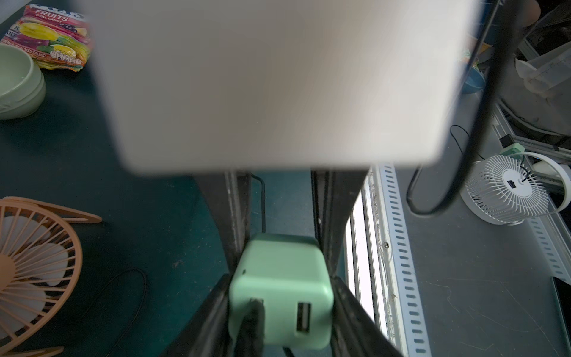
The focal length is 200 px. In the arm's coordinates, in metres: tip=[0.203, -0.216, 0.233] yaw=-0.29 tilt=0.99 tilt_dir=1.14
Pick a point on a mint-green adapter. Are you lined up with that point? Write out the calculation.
Mint-green adapter: pixel (280, 275)
Going straight down, the gripper lands at: (250, 290)
Offset right in the picture ≈ -0.005 m (measured parallel to the ground, though from here the point appears right of the landing spot)
Offset up in the picture ≈ 0.004 m
Picture right, in the arm's axes = (cos(yaw), sin(yaw)) = (cos(-0.29), sin(-0.29)) = (0.958, -0.286)
Picture up, in the arm's axes = (-sin(yaw), cos(yaw)) = (0.286, 0.958)
Move = offset right × picture right + offset up × picture up = -0.005 × (0.958, -0.286) + 0.004 × (0.286, 0.958) = (-0.004, 0.005) m
New position = tip + move = (0.203, -0.216) + (-0.004, 0.005) = (0.199, -0.211) m
Length of the move = √((-0.004)² + 0.005²) = 0.006 m
Lined up (within 0.02 m)? 0.006 < 0.02, so yes
